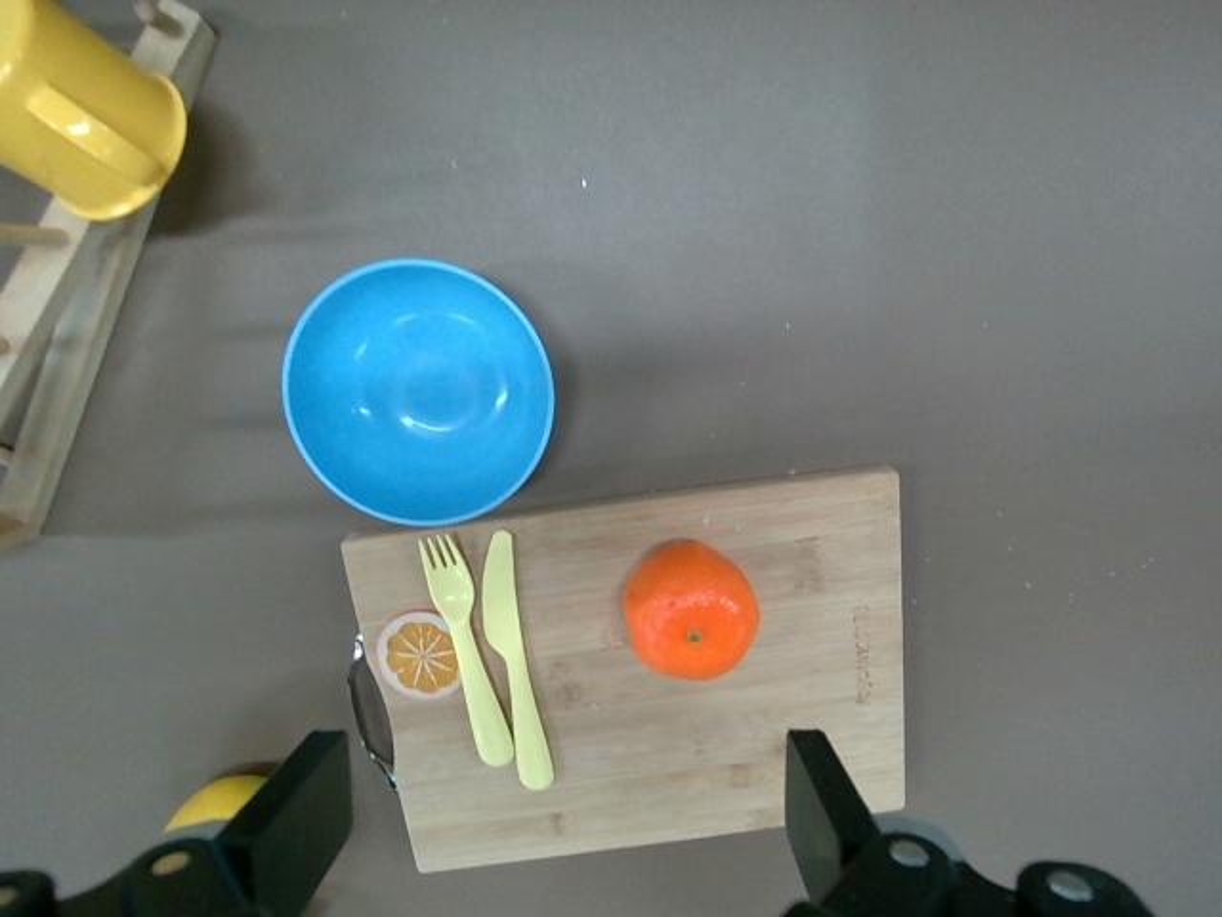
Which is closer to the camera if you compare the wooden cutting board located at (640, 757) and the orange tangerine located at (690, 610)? orange tangerine
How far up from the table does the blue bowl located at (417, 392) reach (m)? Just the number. 0.052
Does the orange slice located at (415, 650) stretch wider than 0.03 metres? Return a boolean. true
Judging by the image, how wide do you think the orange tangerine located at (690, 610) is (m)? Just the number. 0.074
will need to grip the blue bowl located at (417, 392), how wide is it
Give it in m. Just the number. 0.134
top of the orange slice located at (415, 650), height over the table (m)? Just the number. 0.019
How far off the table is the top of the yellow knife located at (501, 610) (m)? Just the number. 0.019
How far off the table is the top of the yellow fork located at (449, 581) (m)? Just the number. 0.021
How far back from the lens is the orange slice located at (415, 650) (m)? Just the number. 0.442
